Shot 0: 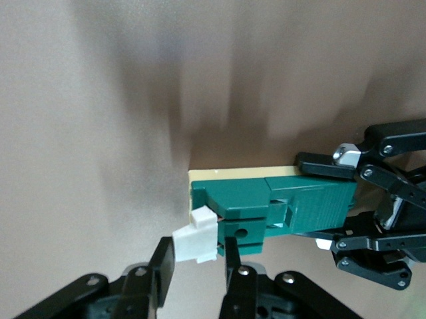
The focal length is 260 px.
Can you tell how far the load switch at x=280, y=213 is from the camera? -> around 17.5 cm
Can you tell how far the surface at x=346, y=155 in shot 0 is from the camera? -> around 16.7 cm
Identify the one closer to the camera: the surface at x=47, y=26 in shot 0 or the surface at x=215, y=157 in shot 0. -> the surface at x=47, y=26 in shot 0
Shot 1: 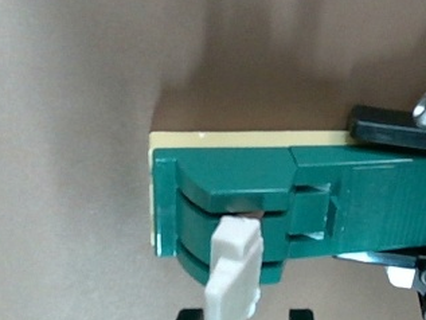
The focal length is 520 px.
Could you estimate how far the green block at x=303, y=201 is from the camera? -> around 18.8 cm
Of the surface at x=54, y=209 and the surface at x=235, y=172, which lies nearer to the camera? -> the surface at x=235, y=172
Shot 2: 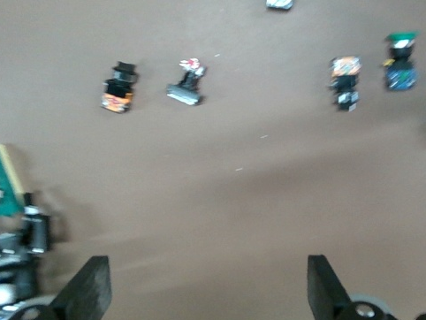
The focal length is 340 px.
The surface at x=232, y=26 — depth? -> around 50.1 cm
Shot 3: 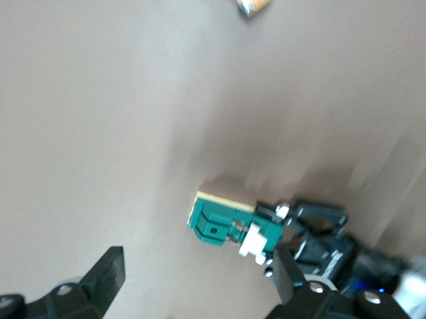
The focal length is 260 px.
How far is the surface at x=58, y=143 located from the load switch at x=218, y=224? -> around 22.2 cm
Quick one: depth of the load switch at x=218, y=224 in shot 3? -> around 30.6 cm
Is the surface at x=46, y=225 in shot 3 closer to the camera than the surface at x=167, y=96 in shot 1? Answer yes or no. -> no
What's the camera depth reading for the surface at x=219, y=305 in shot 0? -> around 27.0 cm
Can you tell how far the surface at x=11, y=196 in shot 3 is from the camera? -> around 34.2 cm
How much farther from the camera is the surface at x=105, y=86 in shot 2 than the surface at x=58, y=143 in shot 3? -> 20.8 cm
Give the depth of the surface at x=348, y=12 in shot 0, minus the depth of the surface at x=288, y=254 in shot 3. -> 2.1 cm
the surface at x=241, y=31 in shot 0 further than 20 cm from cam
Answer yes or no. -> no
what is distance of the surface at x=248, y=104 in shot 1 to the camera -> around 20.9 cm
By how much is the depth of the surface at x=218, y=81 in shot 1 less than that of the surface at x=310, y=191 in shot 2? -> 34.8 cm
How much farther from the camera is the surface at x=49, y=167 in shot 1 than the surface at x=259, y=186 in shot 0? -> 4.4 cm
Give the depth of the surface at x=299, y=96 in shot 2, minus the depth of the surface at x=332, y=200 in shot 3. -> 16.6 cm
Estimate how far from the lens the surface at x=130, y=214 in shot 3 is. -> around 35.1 cm
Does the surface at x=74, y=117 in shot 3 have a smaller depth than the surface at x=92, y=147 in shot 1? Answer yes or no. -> no
